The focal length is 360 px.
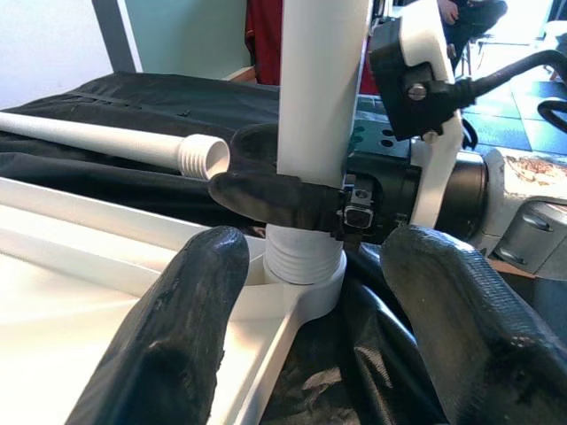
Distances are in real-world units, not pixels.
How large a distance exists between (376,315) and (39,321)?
0.615 ft

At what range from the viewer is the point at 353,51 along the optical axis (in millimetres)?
139

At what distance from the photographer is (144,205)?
297 mm

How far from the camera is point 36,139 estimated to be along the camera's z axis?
1.267 ft

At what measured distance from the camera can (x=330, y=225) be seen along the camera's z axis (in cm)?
16.6

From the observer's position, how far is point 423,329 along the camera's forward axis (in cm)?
8.2

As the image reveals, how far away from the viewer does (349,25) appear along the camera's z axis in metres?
0.13

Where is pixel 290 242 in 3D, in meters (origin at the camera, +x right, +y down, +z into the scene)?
(0.002, 0.015, 0.181)

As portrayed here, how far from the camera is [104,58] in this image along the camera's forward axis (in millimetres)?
815

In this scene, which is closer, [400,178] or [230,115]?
[400,178]

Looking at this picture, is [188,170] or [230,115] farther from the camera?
[230,115]

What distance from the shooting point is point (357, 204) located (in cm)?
15.5

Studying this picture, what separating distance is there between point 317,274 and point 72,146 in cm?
31.6

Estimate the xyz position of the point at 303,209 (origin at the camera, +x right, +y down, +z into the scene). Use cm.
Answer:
(0.8, -0.2, 16.1)

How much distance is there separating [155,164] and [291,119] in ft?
0.73

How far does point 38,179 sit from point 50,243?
0.392 feet

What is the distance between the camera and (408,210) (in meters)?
0.16

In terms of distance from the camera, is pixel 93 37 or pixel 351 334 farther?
pixel 93 37

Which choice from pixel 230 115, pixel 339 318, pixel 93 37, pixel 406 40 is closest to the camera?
pixel 406 40

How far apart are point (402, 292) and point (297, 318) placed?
4.41 inches

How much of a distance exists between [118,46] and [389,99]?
0.85m

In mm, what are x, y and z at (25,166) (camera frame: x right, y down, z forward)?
(-232, -42, 317)

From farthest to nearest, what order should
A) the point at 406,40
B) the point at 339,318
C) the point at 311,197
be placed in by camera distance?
1. the point at 339,318
2. the point at 311,197
3. the point at 406,40
